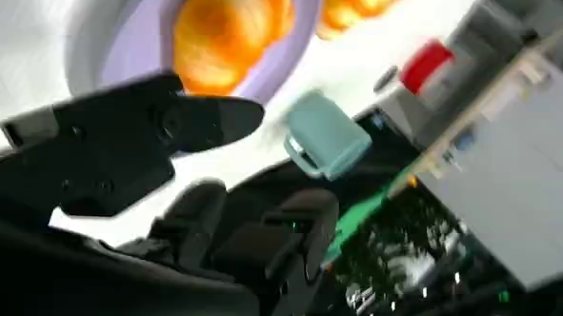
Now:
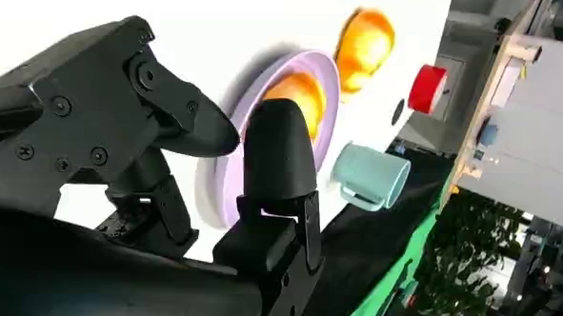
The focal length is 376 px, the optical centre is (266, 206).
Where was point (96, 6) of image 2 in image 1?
out of view
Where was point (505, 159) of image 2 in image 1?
[470, 171]
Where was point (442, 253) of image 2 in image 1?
[377, 231]
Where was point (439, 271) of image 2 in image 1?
[368, 246]
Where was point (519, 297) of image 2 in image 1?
[424, 291]
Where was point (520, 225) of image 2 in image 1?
[453, 230]
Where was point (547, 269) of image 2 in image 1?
[457, 276]
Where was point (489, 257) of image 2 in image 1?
[415, 248]
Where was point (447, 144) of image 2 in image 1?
[423, 134]
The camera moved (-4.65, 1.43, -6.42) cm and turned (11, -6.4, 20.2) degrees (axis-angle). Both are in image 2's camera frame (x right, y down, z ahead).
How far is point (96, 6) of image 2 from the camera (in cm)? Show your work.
Match in image 1: out of view, so can't triangulate
Depth: about 18.4 cm
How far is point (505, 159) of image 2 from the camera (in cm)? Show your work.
Match in image 1: (470, 171)
Lens distortion: small
Without the rotation = (470, 171) rotated by (-11, 6.4, -20.2) degrees = (509, 163)
Parallax in x = 509 - 505 = 4 px, too small to triangulate
Depth: about 218.9 cm
